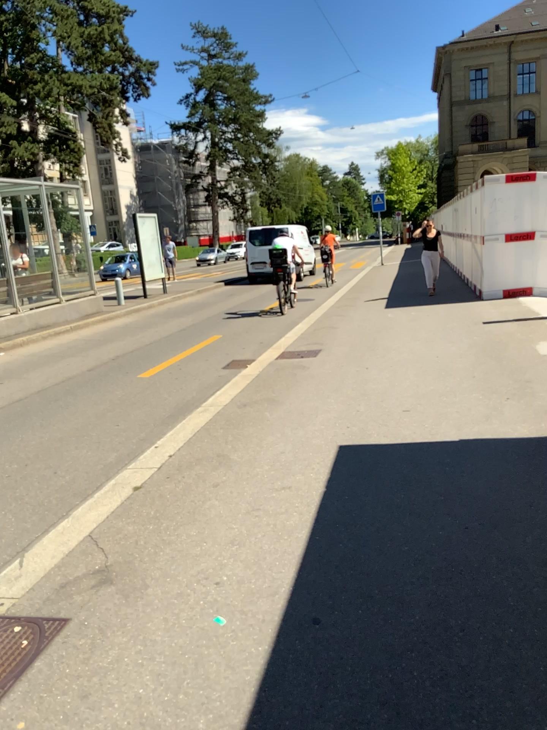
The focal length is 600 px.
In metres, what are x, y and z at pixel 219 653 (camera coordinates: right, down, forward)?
(-0.20, 1.03, 2.13)

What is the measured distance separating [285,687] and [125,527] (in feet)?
4.91

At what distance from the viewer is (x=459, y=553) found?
2.63 m

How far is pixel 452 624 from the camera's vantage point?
2.17 metres

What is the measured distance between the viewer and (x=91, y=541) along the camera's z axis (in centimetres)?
307

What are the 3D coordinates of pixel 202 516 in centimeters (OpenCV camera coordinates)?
(-39, 82, 322)

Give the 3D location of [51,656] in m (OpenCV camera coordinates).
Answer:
(-0.81, 1.07, 2.19)

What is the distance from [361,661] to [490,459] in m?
1.96

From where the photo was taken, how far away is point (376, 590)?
241 cm

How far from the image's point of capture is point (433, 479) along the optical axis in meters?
3.41

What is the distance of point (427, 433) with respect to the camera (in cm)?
421

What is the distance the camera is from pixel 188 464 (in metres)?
3.98

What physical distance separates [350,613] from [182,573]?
2.63 feet

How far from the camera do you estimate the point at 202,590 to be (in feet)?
8.32

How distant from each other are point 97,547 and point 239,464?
1150mm

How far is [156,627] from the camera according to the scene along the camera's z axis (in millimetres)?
2312

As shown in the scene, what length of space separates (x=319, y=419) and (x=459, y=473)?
1.46 metres
